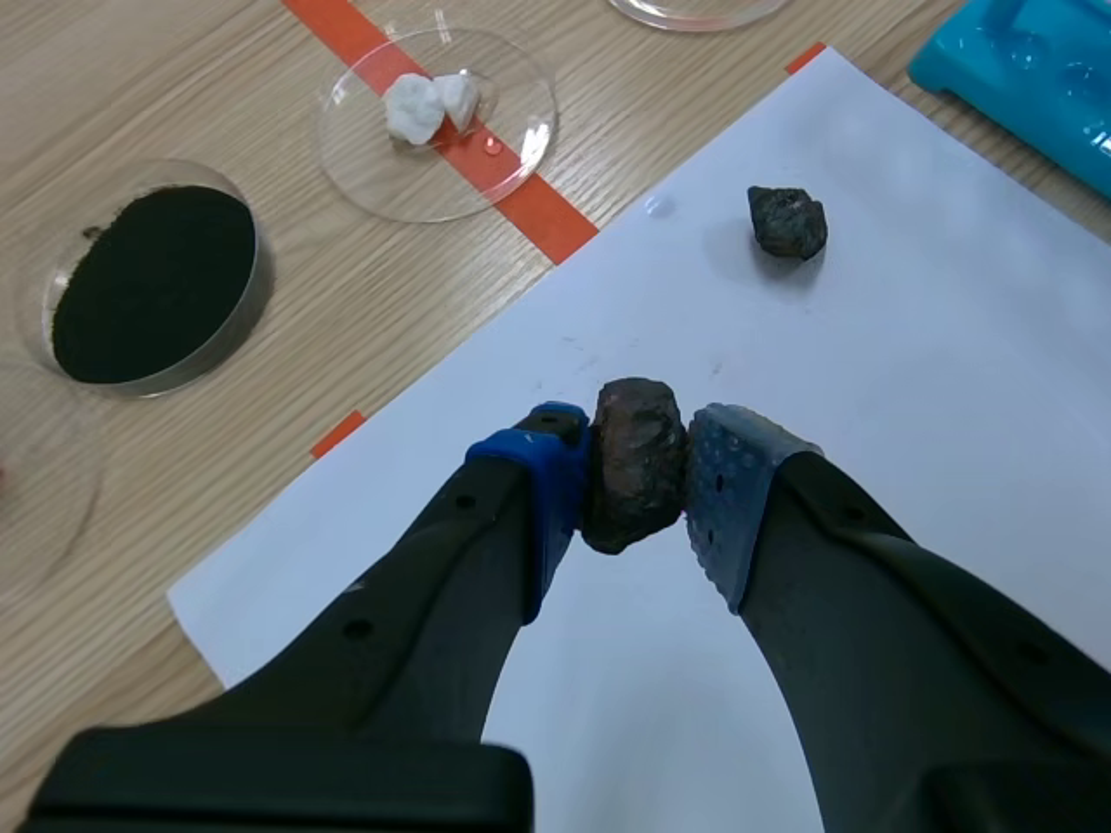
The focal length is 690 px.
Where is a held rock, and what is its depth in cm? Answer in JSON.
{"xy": [627, 457], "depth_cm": 11.7}
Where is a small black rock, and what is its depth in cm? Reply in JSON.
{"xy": [787, 224], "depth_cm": 21.2}
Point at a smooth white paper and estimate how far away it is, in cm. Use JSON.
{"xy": [920, 417], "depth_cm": 20.7}
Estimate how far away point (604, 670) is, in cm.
19.2
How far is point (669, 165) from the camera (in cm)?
24.2
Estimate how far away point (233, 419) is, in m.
0.225
